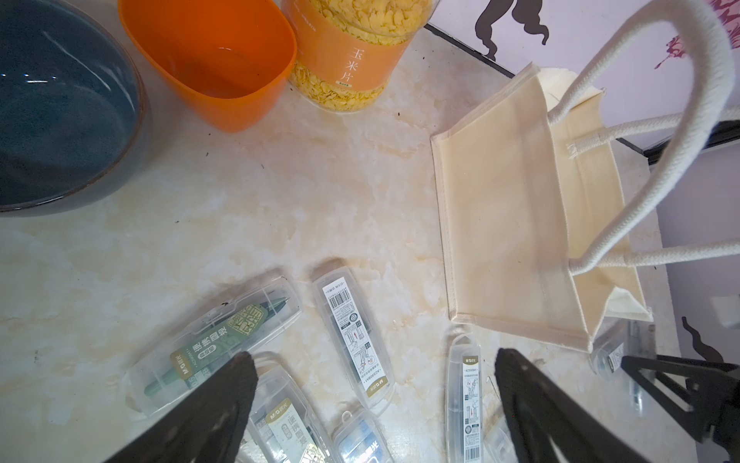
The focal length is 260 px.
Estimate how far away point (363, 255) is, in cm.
29.5
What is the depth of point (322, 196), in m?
0.289
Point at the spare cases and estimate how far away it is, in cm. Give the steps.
Pixel: (352, 332)
Edges: (328, 271), (386, 405)
Size in pixels = sqrt((386 - 328)^2 + (405 - 271)^2) = 146 px
Physical size: about 14.2 cm
Distance from the camera = focal length * physical size / size in pixels = 260 * 14.2 / 146 = 25.3 cm
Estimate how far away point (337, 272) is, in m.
0.267
